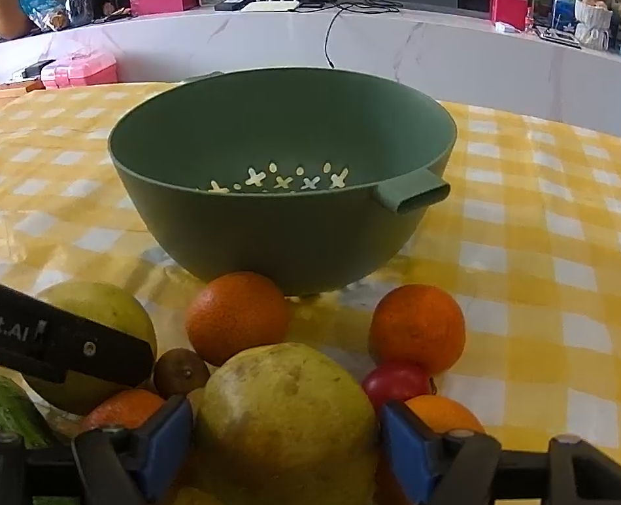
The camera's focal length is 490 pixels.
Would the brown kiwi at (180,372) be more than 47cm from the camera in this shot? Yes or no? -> No.
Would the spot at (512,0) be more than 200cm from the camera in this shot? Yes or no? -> No.
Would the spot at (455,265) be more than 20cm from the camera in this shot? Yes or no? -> Yes.
